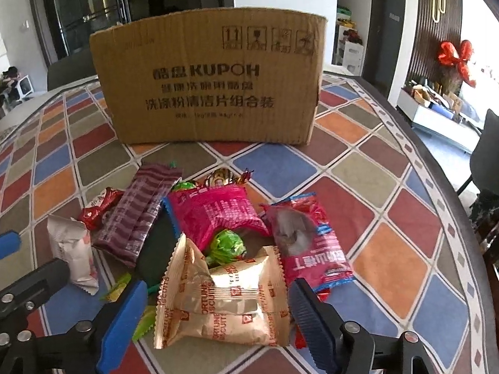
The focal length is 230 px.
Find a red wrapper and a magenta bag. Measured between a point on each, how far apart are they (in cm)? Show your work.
Red wrapper: pixel (91, 215), depth: about 17.7 cm
Magenta bag: pixel (198, 211), depth: about 15.5 cm
Offset across the image: about 9.6 cm
Depth offset = 17.7 - 15.5 = 2.2 cm
Distance = sqrt(offset across the image^2 + depth offset^2) = sqrt(9.6^2 + 2.2^2) = 9.8 cm
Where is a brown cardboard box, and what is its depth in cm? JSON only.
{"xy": [205, 74], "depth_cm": 18.4}
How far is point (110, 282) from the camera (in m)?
0.157
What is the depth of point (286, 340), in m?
0.121
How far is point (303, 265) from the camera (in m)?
0.137
